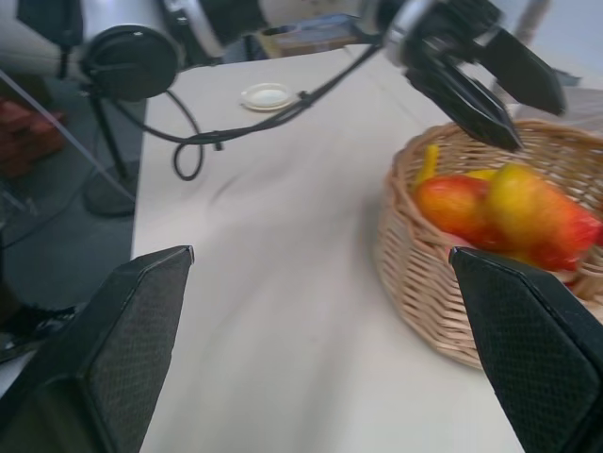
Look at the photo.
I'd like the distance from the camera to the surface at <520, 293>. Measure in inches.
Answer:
About 3 inches from the camera.
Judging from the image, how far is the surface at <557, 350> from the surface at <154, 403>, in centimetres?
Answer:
Around 8 centimetres.
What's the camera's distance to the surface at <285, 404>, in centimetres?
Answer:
That's 25 centimetres.
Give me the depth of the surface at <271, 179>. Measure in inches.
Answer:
It's roughly 17 inches from the lens.
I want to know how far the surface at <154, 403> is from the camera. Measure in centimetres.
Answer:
It's roughly 8 centimetres from the lens.
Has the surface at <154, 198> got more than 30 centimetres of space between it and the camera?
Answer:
yep
